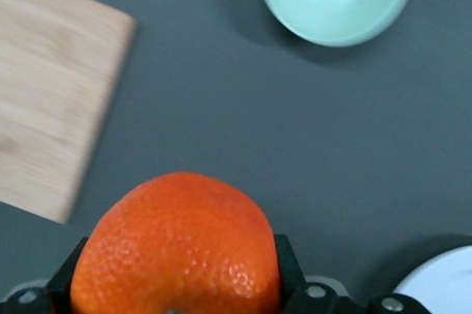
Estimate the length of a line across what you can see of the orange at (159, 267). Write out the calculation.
True size ≈ 6.1 cm
Opposite edges: (75, 267), (278, 267)
Size in the image = 278 - 75 = 203 px
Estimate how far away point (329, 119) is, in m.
0.435
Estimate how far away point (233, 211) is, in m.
0.124
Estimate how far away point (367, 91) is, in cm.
43.0
